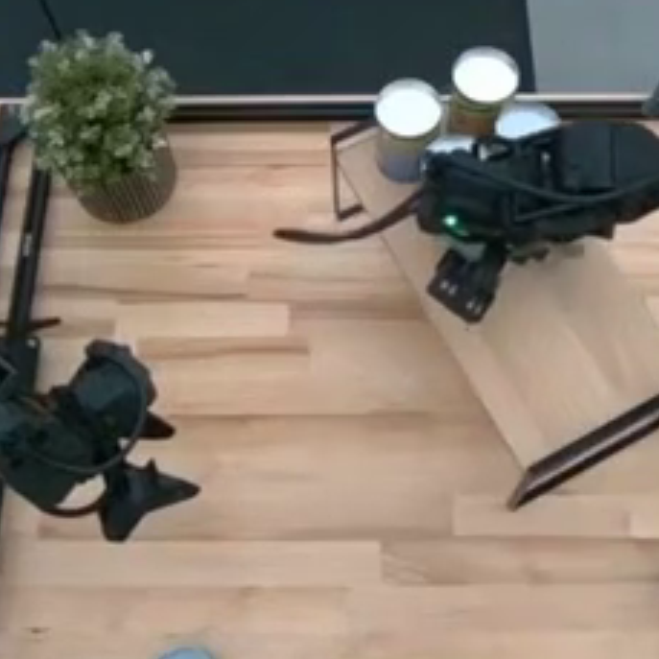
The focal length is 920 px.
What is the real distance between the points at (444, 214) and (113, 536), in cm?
36.4
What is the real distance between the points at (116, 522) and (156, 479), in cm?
4.4
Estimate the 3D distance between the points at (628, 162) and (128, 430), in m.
0.511
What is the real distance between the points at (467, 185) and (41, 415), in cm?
35.6
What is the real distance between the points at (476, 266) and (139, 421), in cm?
34.3
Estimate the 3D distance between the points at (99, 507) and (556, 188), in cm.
44.0
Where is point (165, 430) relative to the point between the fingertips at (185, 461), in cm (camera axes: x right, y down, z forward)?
-2.3, -2.5, 2.0
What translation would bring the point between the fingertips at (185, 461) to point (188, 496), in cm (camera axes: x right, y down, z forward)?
1.1, 2.1, -3.9
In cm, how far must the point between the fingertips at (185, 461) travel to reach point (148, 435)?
4.6
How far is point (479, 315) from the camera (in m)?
0.811
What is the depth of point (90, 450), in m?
0.755
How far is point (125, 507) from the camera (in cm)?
71.6
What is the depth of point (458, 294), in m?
0.808
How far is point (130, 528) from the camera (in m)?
0.727
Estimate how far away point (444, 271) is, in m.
0.810
